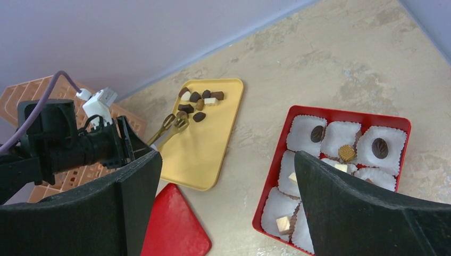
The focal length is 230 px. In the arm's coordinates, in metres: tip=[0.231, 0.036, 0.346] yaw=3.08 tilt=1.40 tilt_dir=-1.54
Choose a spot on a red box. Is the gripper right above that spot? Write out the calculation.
Red box: pixel (368, 119)
Where the gripper would land: (317, 218)
Offset right in the image ≈ 0.123 m
Offset up in the image ≈ 0.157 m
Image right, in the arm's axes = (cos(yaw), sin(yaw)) = (cos(3.08), sin(3.08)) = (-0.998, 0.062)
Image up, in the arm's axes = (-sin(yaw), cos(yaw)) = (-0.062, -0.998)
Move = offset right × image right + offset up × image up = 0.123 × (-0.998, 0.062) + 0.157 × (-0.062, -0.998) = (-0.132, -0.149) m
New position = tip + move = (0.231, 0.036) + (-0.132, -0.149) = (0.099, -0.113) m
Length of the move = √((-0.132)² + (-0.149)²) = 0.199 m
Lined up (within 0.02 m)? 0.199 ≥ 0.02, so no
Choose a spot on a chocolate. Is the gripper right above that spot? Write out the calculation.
Chocolate: pixel (379, 146)
Where the gripper would land: (317, 218)
Offset right in the image ≈ 0.128 m
Offset up in the image ≈ 0.108 m
Image right, in the arm's axes = (cos(yaw), sin(yaw)) = (cos(3.08), sin(3.08)) = (-0.998, 0.062)
Image up, in the arm's axes = (-sin(yaw), cos(yaw)) = (-0.062, -0.998)
Move = offset right × image right + offset up × image up = 0.128 × (-0.998, 0.062) + 0.108 × (-0.062, -0.998) = (-0.134, -0.100) m
New position = tip + move = (0.231, 0.036) + (-0.134, -0.100) = (0.097, -0.064) m
Length of the move = √((-0.134)² + (-0.100)²) = 0.167 m
Lined up (within 0.02 m)? 0.167 ≥ 0.02, so no
